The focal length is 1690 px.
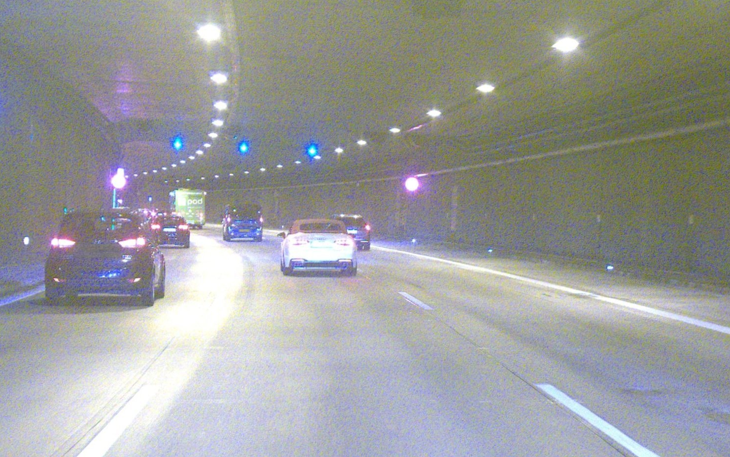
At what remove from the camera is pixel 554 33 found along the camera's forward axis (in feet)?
103

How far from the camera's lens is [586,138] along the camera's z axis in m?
52.6

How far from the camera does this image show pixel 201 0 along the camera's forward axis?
28.9m

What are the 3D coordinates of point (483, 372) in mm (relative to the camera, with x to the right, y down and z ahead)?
(1178, 1419, 16780)

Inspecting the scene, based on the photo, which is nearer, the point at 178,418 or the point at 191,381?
the point at 178,418

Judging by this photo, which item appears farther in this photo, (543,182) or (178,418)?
(543,182)

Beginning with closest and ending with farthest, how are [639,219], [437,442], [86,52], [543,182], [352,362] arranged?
[437,442]
[352,362]
[86,52]
[639,219]
[543,182]

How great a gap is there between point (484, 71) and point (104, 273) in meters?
16.4

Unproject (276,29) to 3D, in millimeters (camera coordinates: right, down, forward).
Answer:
(-1731, -3866, 33009)

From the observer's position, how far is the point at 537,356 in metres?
18.6

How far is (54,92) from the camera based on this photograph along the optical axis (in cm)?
4490

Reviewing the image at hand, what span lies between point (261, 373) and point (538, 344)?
5136 mm

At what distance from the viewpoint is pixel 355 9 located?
29385mm

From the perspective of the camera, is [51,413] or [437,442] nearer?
[437,442]

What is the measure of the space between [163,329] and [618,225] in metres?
29.0

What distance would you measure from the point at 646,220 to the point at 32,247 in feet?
54.2

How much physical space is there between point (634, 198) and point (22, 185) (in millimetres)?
17541

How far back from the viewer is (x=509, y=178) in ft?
226

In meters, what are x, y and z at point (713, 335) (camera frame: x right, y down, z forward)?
(4.56, 1.39, 22.11)

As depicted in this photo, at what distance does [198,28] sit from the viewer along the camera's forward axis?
3352 cm

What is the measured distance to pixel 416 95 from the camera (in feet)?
162

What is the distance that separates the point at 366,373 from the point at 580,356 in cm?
331

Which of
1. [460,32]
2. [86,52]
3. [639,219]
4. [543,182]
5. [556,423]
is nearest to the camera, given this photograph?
[556,423]
